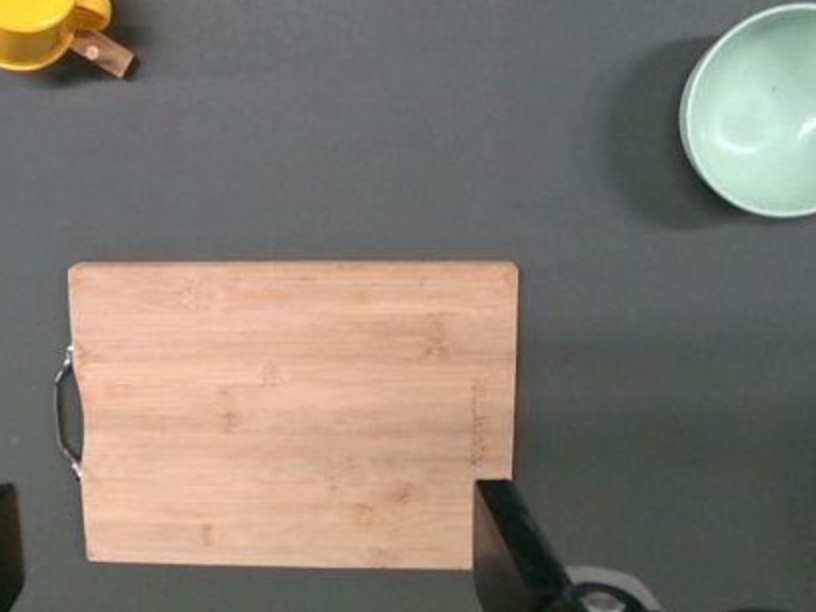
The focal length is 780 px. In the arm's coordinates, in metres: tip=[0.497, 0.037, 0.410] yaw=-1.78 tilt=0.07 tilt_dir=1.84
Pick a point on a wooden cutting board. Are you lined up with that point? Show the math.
Wooden cutting board: at (289, 415)
Going straight down, the gripper lands at: (322, 253)
Offset right in the image ≈ -0.028 m
Offset up in the image ≈ -0.120 m
Image right, in the arm's axes = (cos(yaw), sin(yaw)) = (cos(-1.78), sin(-1.78)) = (-0.208, -0.978)
Image up, in the arm's axes = (-sin(yaw), cos(yaw)) = (0.978, -0.208)
Move = offset right × image right + offset up × image up = -0.028 × (-0.208, -0.978) + (-0.120) × (0.978, -0.208) = (-0.112, 0.052) m
New position = tip + move = (0.497, 0.037) + (-0.112, 0.052) = (0.385, 0.089) m
Distance to move = √((-0.112)² + 0.052²) = 0.123 m
Lined up (within 0.02 m)? 0.123 ≥ 0.02, so no
